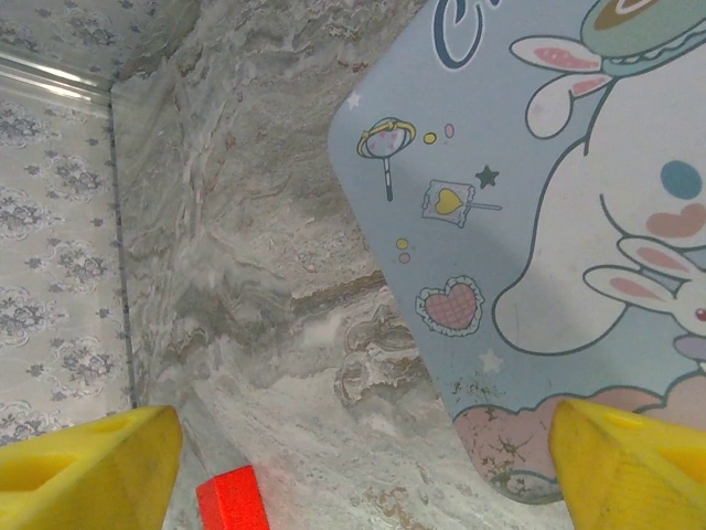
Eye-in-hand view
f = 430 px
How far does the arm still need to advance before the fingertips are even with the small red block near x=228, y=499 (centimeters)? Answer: 11.5 centimeters ahead.
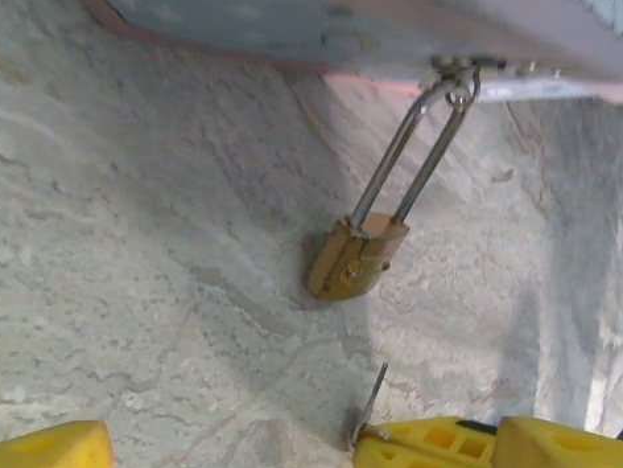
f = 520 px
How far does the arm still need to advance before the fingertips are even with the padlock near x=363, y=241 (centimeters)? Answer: 6.9 centimeters ahead.
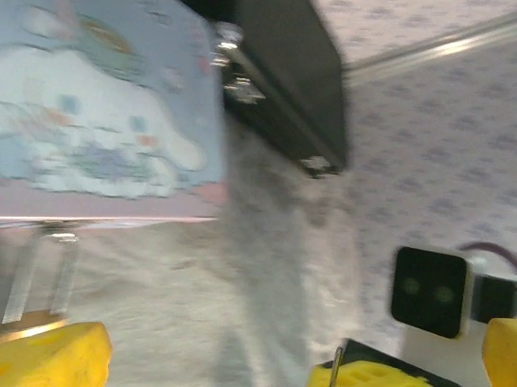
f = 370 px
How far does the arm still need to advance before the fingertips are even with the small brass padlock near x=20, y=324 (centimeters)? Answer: 5.8 centimeters ahead.
